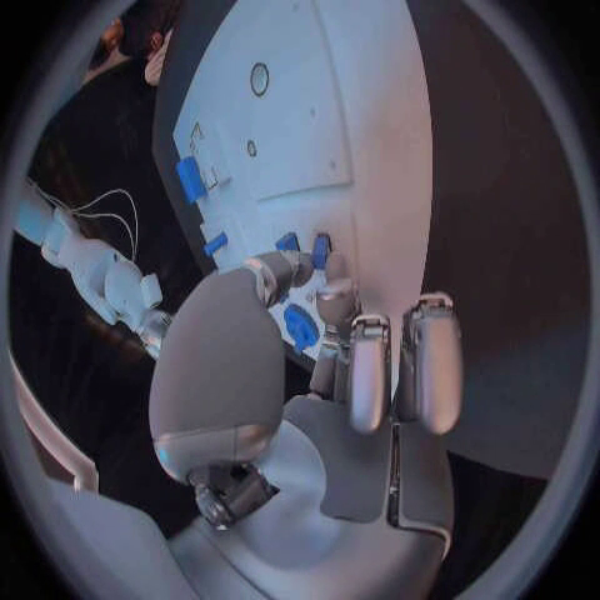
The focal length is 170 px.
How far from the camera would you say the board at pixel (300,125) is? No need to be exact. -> About 4 in
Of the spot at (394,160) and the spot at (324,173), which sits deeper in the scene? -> The spot at (324,173)
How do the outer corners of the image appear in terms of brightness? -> The outer corners are very dark, surrounding a circular view.
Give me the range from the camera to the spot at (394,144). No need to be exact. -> About 3 in
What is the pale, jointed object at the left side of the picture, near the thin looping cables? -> It appears to be a robotic arm.
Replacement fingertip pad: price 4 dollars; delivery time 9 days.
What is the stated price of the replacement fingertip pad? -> 4 dollars.
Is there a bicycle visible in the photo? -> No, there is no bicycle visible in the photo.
